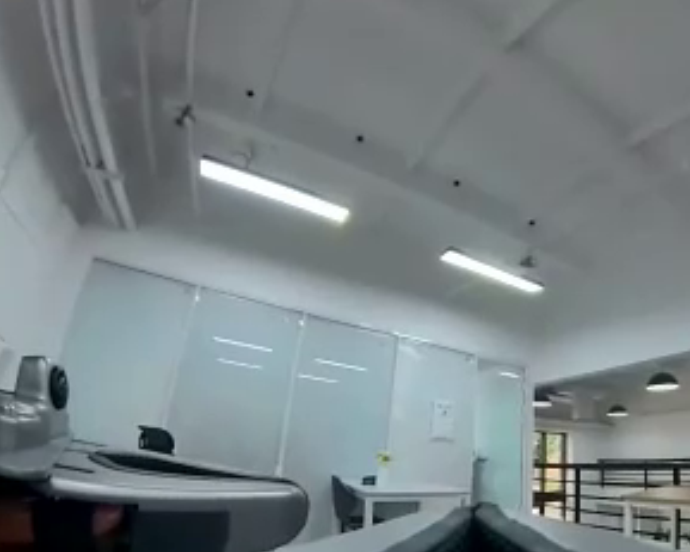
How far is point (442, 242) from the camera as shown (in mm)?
4194

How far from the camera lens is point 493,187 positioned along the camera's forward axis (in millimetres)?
3457

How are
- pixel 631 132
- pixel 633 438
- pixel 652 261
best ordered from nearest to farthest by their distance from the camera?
pixel 631 132
pixel 652 261
pixel 633 438

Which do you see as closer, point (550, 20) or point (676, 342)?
point (550, 20)

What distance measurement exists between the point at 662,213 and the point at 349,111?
3358 mm

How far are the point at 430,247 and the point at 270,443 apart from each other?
2778 millimetres

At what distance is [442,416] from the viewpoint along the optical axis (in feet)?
12.509

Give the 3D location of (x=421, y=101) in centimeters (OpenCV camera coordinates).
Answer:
(54.9, -145.4, 287.3)

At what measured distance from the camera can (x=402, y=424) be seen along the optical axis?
3.659 m

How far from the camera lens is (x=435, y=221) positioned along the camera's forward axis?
3879 millimetres

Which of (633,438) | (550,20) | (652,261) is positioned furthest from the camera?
(633,438)

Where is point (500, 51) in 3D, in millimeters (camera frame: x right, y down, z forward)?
(984, -1676, 2286)

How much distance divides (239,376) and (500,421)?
10.393ft

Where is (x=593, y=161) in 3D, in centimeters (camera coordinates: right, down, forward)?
(217.2, -116.0, 274.5)

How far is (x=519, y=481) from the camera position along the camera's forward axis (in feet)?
12.410

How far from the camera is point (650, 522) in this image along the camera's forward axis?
2.202m

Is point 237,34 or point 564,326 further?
point 564,326

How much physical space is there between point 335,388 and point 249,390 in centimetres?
82.9

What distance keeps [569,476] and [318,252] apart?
4214 mm

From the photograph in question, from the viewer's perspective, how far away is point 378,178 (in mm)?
3489

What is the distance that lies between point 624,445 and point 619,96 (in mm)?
4671

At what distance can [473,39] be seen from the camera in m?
2.284
